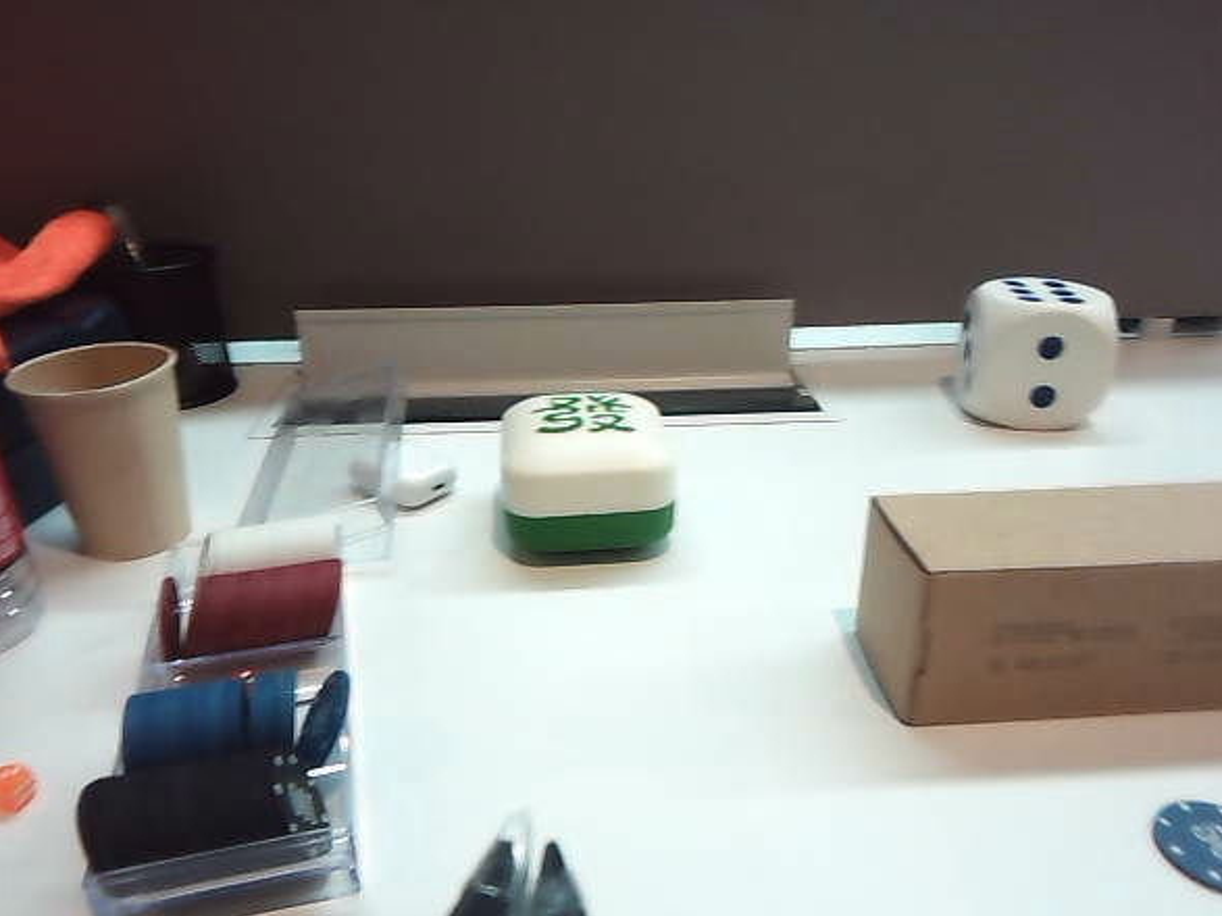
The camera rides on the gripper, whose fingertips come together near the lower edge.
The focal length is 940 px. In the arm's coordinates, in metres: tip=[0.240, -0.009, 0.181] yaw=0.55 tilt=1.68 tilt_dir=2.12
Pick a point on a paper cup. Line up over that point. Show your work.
Paper cup: pixel (100, 404)
Where the gripper would land: below the picture
Gap right in the picture: about -0.229 m
Gap up in the picture: about 0.340 m
Picture right, in the arm's axes = (cos(yaw), sin(yaw)) = (cos(0.55), sin(0.55)) = (0.853, 0.523)
Picture up, in the arm's axes = (-sin(yaw), cos(yaw)) = (-0.523, 0.853)
Move = gap right * picture right + gap up * picture up = -0.229 * (0.853, 0.523) + 0.340 * (-0.523, 0.853) = (-0.373, 0.170) m
New position = tip + move = (0.240, -0.009) + (-0.373, 0.170) = (-0.133, 0.161) m
Distance to move = sqrt((-0.373)^2 + 0.170^2) = 0.410 m
Lined up before moving (within 0.02 m)? 0.410 >= 0.02, so no
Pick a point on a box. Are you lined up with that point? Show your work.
Box: pixel (1048, 602)
Where the gripper would land: below the picture
Gap right in the picture: about 0.158 m
Gap up in the picture: about 0.228 m
Picture right, in the arm's axes = (cos(yaw), sin(yaw)) = (cos(0.55), sin(0.55)) = (0.853, 0.523)
Picture up, in the arm's axes = (-sin(yaw), cos(yaw)) = (-0.523, 0.853)
Move = gap right * picture right + gap up * picture up = 0.158 * (0.853, 0.523) + 0.228 * (-0.523, 0.853) = (0.016, 0.277) m
New position = tip + move = (0.240, -0.009) + (0.016, 0.277) = (0.256, 0.268) m
Distance to move = sqrt(0.016^2 + 0.277^2) = 0.277 m
Lined up (within 0.02 m)? 0.277 >= 0.02, so no
